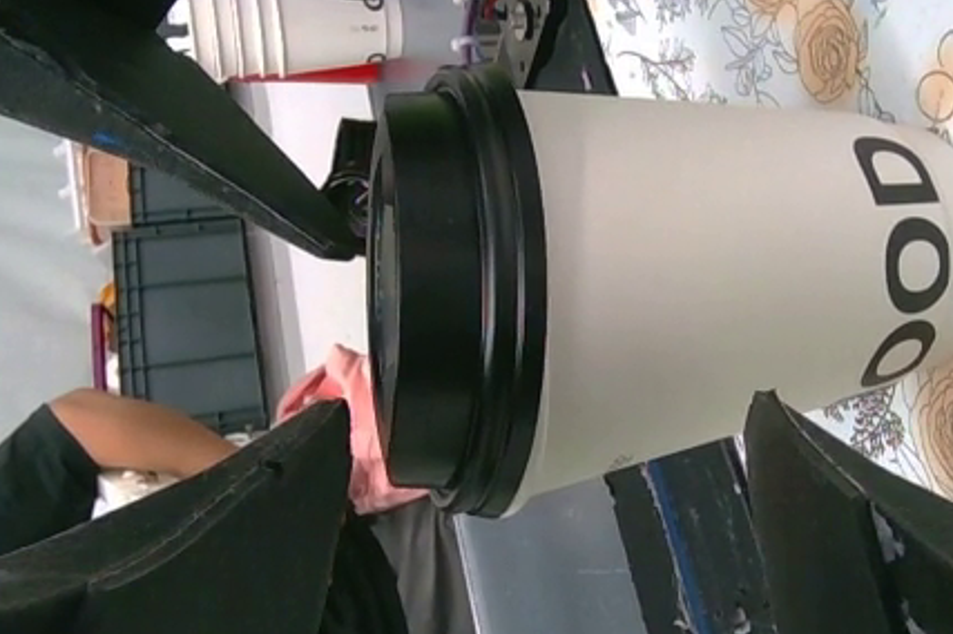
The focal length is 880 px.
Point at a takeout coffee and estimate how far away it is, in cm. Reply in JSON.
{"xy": [597, 269], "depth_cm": 14.5}
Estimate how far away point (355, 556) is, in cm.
106.3
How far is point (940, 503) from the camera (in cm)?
9.8
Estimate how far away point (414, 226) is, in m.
0.14
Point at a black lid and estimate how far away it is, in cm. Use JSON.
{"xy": [454, 224], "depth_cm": 14.2}
